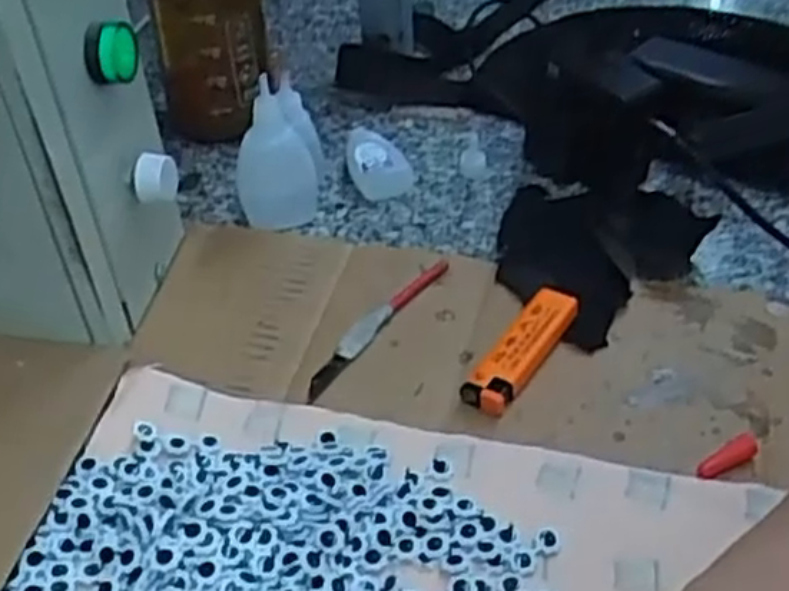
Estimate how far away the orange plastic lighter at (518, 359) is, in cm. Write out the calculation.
Edge pixels: (567, 294), (475, 408)
Physical size across the view ≈ 7.2 cm
Size in the image = √((567 - 475)² + (408 - 294)²) = 146 px
Focal length ≈ 1020 px
Distance = focal length · physical size / size in the image = 1020 · 7.2 / 146 = 50.3 cm
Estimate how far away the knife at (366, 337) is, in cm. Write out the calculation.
Edge pixels: (307, 396), (445, 259)
Physical size across the view ≈ 10.2 cm
Size in the image = √((445 - 307)² + (396 - 259)²) = 194 px
Distance = focal length · physical size / size in the image = 1020 · 10.2 / 194 = 53.6 cm
